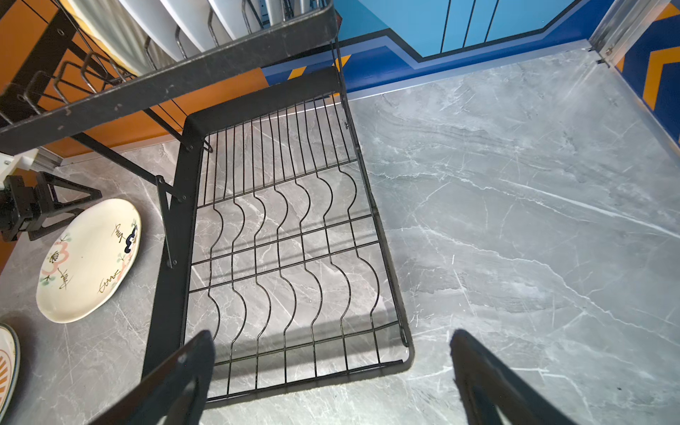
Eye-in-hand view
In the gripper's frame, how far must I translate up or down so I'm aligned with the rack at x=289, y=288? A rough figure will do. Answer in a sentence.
The up/down move of the end effector in its own frame that lines it up with the rack at x=289, y=288 is 15 centimeters down.

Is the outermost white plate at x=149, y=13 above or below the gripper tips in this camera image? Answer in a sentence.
The outermost white plate at x=149, y=13 appears above the gripper tips in the camera image.

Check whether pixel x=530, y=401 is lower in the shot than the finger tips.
Yes.

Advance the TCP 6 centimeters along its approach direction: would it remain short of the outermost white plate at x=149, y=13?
yes

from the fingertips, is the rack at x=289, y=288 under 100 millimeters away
no

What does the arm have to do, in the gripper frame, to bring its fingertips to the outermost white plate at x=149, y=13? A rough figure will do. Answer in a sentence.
The hand-frame displacement from the fingertips to the outermost white plate at x=149, y=13 is 11 centimeters left, 12 centimeters up and 11 centimeters forward.

